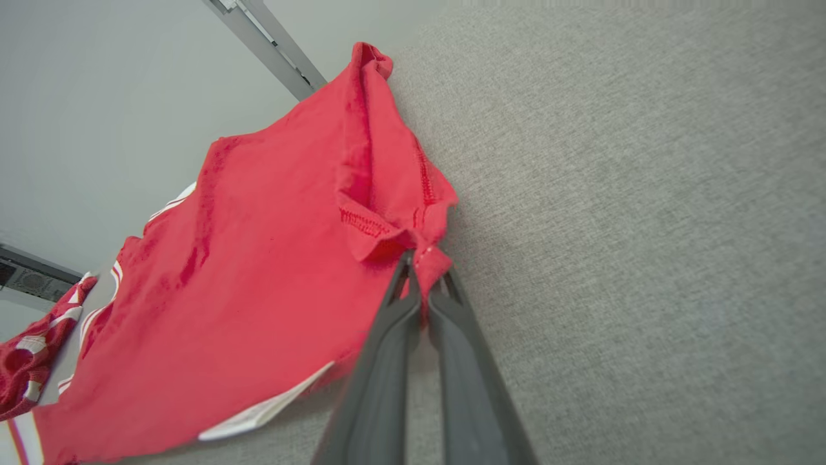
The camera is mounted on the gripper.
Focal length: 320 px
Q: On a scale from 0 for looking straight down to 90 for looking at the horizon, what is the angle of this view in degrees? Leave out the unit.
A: 41
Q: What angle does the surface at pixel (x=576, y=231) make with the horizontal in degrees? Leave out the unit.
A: 0
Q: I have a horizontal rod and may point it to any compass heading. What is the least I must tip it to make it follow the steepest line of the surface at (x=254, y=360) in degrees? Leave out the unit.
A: 4
